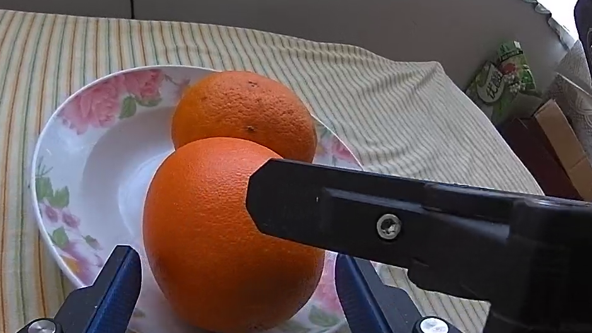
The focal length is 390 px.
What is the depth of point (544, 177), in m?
0.655
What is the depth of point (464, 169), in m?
0.337
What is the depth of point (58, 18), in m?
0.295
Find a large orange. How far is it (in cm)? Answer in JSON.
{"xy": [227, 277], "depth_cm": 10.5}
